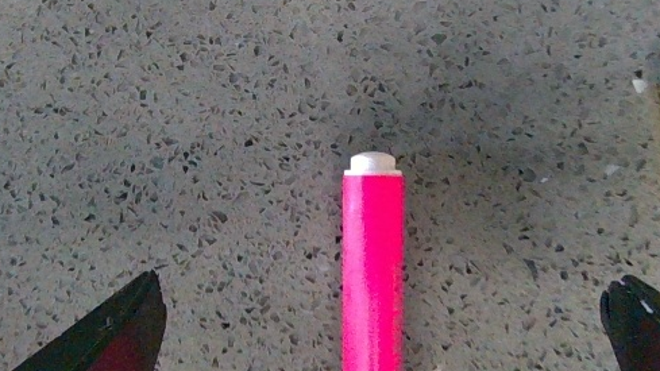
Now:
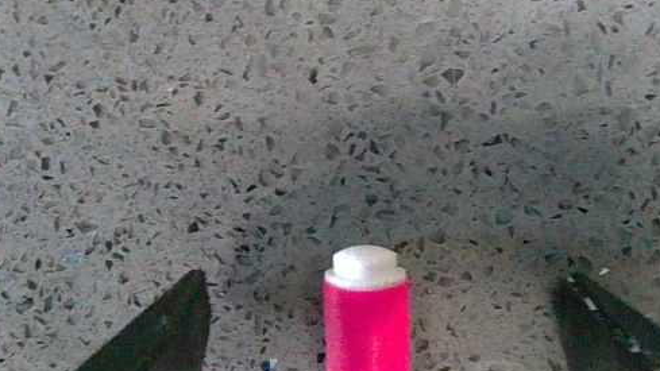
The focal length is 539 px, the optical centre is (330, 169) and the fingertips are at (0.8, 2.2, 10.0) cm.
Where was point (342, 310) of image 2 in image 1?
[354, 193]
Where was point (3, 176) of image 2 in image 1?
[111, 103]
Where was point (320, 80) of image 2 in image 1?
[345, 39]
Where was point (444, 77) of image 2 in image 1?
[432, 39]
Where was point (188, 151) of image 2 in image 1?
[247, 88]
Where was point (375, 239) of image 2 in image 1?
[381, 153]
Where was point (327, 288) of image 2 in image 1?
[345, 179]
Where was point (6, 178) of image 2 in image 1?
[113, 105]
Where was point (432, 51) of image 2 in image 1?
[424, 21]
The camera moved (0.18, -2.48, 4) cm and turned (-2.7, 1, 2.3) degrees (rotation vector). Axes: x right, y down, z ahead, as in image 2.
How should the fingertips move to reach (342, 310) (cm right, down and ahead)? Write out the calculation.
In image 1: (354, 193)
Lens distortion: small
With the camera's turn undone = (354, 193) rotated by (2.7, -1, -2.3) degrees = (345, 167)
Disparity in y = 167 - 310 = -143 px
Pixels from centre = 167 - 169 = -2 px
Depth = (focal length · move down - pixels from centre · move ahead) / disparity = (539 · (-2.48) - (-2) · 4) / (-143) = (-1336.72 - (-8)) / (-143) = -1328.72 / (-143) = 9.3 cm
Right of the camera = (x - centre x) · depth / focal length = (342 - 330) · 9.3 / 539 = 0.2 cm
Down from the camera = (y - centre y) · depth / focal length = (310 - 169) · 9.3 / 539 = 2.4 cm
From the fingertips = (right, down, depth) - fingertips = (0.2, 2.4, 9.3) - (0.8, 2.2, 10.0) = (-0.6, 0.2, -0.7) cm
Between the fingers? yes
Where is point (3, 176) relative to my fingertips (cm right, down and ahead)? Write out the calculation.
In image 1: (111, 103)
Lens distortion: small
With the camera's turn undone = (111, 103) rotated by (2.7, -1, -2.3) degrees = (95, 86)
Disparity in x = 95 - 3 = 92 px
Pixels from centre = 95 - 330 = -235 px
Depth = (focal length · move right - pixels from centre · move ahead) / disparity = (539 · 0.18 - (-235) · 4) / 92 = (97.02 - (-940)) / 92 = 1037.02 / 92 = 11.3 cm
Right of the camera = (x - centre x) · depth / focal length = (3 - 330) · 11.3 / 539 = -6.9 cm
Down from the camera = (y - centre y) · depth / focal length = (176 - 169) · 11.3 / 539 = 0.1 cm
From the fingertips = (right, down, depth) - fingertips = (-6.9, 0.1, 11.3) - (0.8, 2.2, 10.0) = (-7.7, -2.1, 1.3) cm
Between the fingers? no
